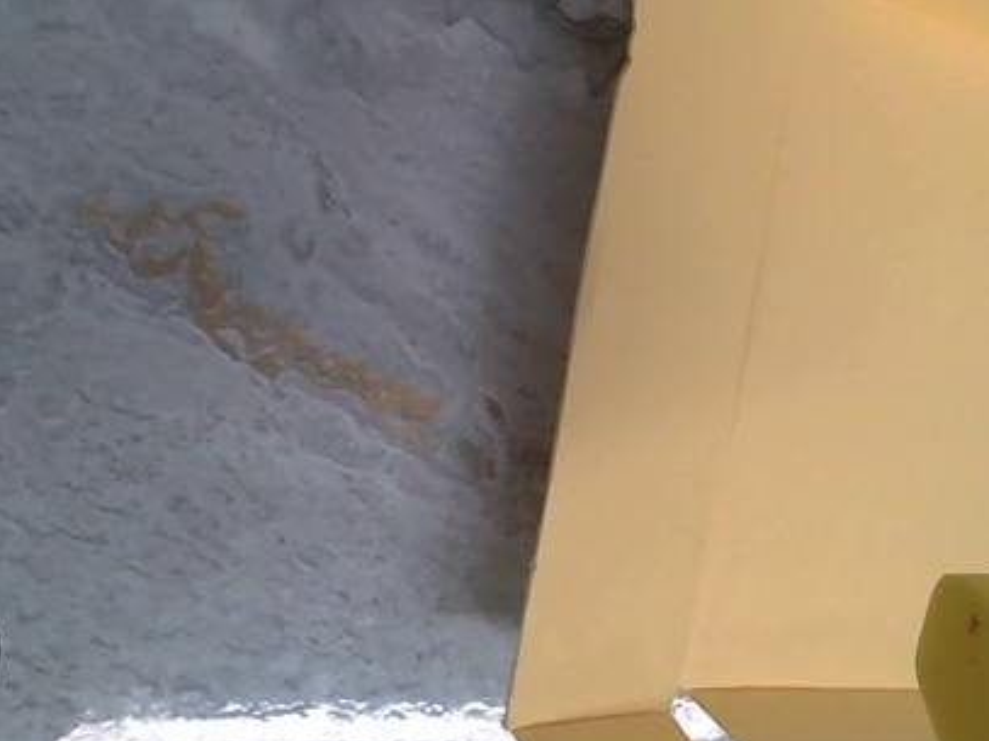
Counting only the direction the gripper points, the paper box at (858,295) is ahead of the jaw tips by 10.9 cm.
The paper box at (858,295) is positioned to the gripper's right.
